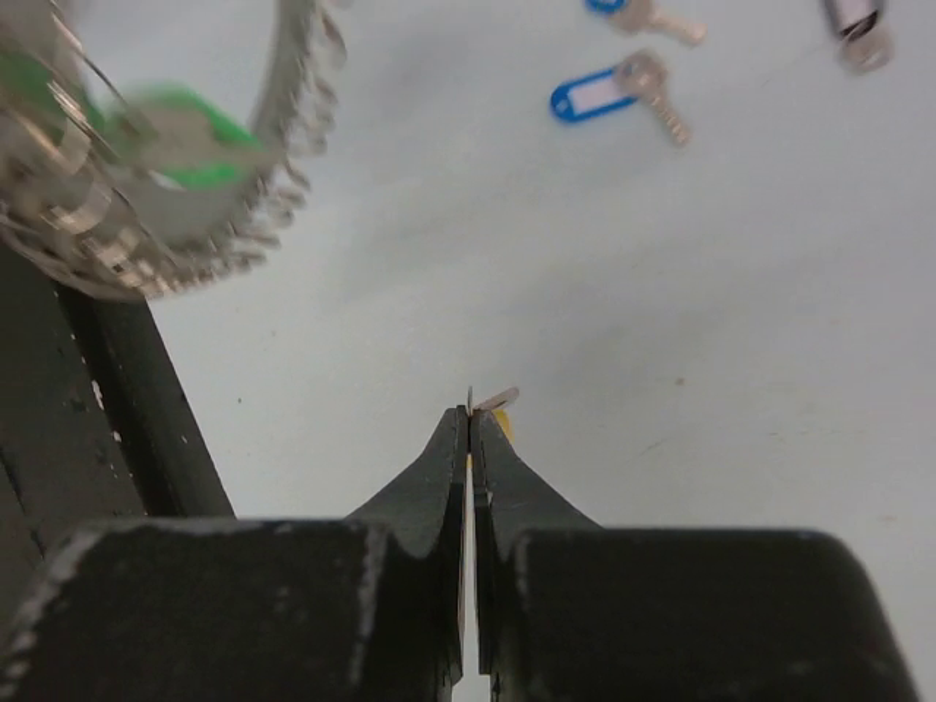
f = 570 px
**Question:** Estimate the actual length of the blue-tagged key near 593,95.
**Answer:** 3.7 cm.

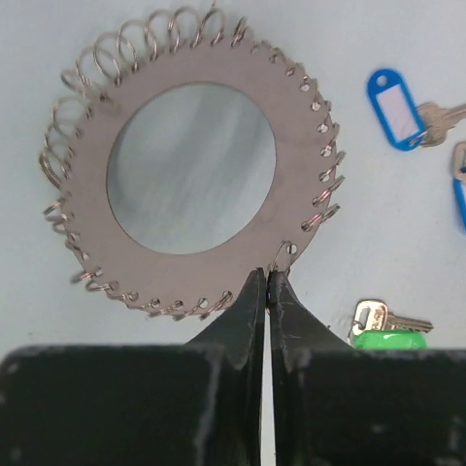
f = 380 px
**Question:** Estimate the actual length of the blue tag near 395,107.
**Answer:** 4.9 cm.

